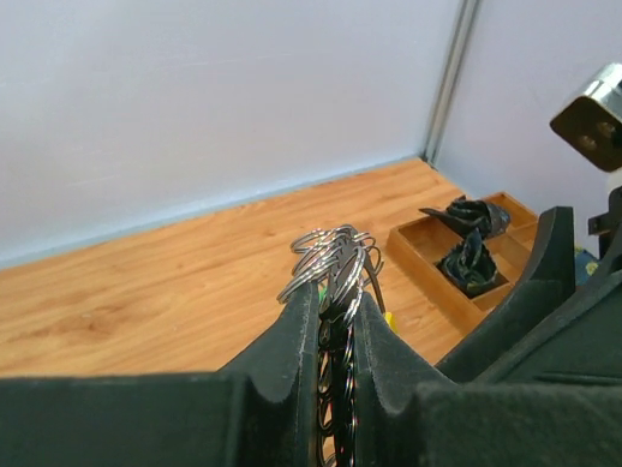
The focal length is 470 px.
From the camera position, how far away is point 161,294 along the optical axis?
0.65m

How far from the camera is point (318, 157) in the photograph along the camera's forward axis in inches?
34.91

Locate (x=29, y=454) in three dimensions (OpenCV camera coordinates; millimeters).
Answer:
(-19, 15, 32)

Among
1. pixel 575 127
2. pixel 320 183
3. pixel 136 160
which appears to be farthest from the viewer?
pixel 320 183

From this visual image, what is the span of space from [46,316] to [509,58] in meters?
0.82

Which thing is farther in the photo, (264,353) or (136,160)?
(136,160)

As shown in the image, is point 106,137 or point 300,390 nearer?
point 300,390

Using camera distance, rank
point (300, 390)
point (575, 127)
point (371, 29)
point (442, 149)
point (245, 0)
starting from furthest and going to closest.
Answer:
1. point (442, 149)
2. point (371, 29)
3. point (245, 0)
4. point (575, 127)
5. point (300, 390)

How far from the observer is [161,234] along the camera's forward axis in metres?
0.74

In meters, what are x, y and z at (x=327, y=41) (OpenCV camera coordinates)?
(0.026, -0.305, 0.749)

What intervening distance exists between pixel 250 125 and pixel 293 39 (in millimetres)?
149

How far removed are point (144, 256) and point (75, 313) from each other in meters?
0.13

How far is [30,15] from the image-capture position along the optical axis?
0.54 metres

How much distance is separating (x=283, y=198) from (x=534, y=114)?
46.3 cm

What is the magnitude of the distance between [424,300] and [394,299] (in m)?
0.04

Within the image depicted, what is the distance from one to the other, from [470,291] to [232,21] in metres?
0.49

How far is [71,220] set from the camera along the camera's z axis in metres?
0.70

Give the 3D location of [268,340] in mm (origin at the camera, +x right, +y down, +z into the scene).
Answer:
(-9, 23, 100)

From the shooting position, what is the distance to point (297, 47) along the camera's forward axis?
0.73 metres

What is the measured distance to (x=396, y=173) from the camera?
94.3cm

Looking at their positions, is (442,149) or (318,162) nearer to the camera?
(318,162)

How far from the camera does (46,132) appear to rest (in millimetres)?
617

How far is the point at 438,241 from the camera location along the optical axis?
0.76 m
